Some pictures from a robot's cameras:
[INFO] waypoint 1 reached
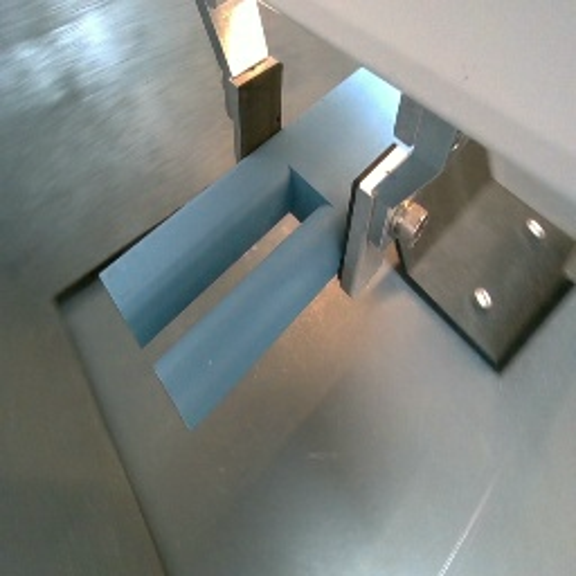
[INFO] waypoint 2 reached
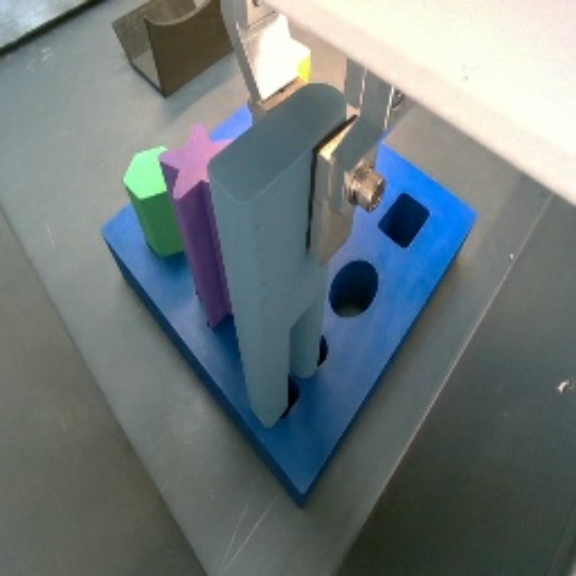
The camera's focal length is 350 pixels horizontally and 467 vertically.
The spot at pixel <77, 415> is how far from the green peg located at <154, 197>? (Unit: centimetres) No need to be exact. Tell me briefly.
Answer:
About 13cm.
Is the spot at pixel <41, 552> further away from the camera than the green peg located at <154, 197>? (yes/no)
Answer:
no
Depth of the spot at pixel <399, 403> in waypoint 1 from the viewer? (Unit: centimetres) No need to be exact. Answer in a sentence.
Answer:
The camera is 22cm from the spot at pixel <399, 403> in waypoint 1.
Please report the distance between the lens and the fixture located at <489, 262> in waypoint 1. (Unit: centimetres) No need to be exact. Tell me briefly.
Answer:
Maybe 26cm.
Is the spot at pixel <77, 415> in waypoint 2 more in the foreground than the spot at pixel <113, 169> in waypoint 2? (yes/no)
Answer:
yes
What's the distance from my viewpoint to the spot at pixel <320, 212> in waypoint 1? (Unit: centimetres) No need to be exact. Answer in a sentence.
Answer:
The spot at pixel <320, 212> in waypoint 1 sits about 14cm away.
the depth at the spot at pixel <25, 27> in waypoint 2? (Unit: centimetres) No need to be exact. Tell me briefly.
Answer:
50cm, roughly.
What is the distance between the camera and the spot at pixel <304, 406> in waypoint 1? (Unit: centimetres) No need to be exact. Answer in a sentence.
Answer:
I'd say 22cm.
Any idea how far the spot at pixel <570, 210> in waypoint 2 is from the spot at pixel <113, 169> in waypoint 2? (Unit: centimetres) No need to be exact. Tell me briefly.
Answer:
Approximately 46cm.
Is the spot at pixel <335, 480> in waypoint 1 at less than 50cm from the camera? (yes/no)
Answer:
yes
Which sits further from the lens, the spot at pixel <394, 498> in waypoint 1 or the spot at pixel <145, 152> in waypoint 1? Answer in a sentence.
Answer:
The spot at pixel <145, 152> in waypoint 1 is further away.
